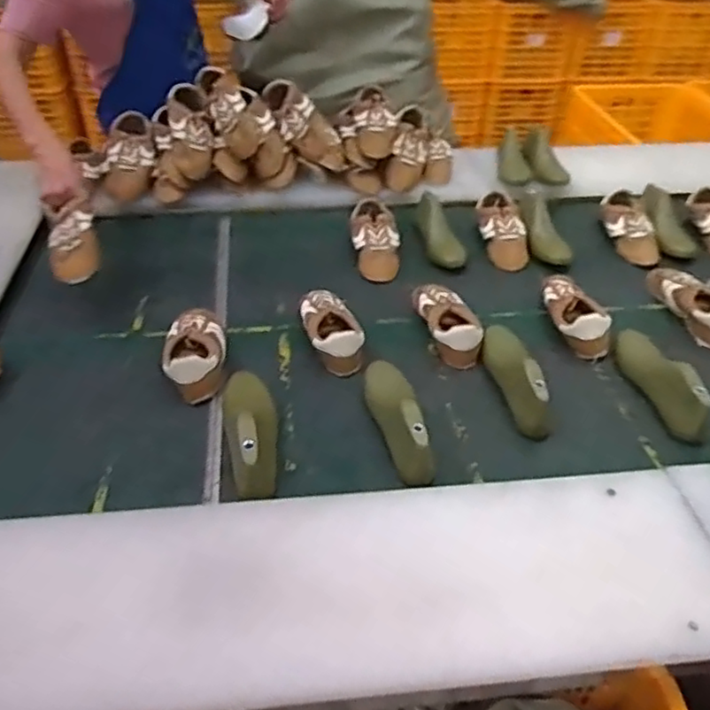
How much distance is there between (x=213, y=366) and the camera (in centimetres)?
100.9

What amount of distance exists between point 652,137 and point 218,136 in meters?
1.768

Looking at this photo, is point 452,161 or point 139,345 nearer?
point 139,345

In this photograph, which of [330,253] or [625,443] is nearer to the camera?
[625,443]

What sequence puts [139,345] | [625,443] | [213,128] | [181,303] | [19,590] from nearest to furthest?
1. [19,590]
2. [625,443]
3. [139,345]
4. [181,303]
5. [213,128]

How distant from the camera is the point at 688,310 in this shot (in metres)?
1.176

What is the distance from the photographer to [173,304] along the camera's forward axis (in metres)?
1.212

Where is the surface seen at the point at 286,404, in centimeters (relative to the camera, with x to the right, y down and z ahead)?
(-10.7, 7.7, 101.1)

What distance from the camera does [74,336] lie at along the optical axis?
3.473ft

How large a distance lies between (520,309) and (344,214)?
1.589ft

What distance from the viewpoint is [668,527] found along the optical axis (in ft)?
2.629

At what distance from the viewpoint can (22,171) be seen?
121.3cm

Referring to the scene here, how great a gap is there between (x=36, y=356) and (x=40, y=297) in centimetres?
12.5

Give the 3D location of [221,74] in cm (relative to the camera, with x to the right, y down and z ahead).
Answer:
(-28.7, -60.4, 139.8)

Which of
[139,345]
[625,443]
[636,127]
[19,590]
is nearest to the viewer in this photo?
[19,590]

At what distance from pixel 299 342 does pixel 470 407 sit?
313 millimetres

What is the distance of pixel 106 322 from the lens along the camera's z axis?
1108 mm

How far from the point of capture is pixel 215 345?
3.494 feet

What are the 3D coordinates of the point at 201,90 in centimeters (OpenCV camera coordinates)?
(-34.4, -59.2, 145.2)

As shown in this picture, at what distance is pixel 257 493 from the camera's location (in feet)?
2.807

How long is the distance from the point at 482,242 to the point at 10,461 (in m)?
0.990

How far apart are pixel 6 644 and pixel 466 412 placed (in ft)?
2.242

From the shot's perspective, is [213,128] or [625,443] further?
[213,128]
